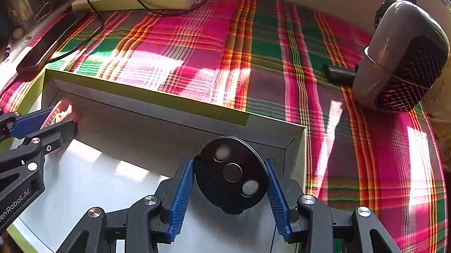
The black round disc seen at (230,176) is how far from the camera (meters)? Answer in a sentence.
The z-distance from the camera to the black round disc seen at (230,176) is 0.10 m.

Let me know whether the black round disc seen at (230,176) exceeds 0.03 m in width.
yes

